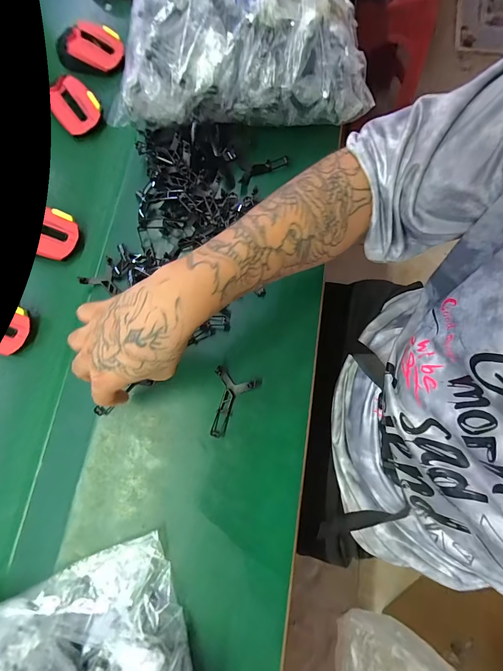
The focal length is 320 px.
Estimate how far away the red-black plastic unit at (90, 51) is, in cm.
50.2
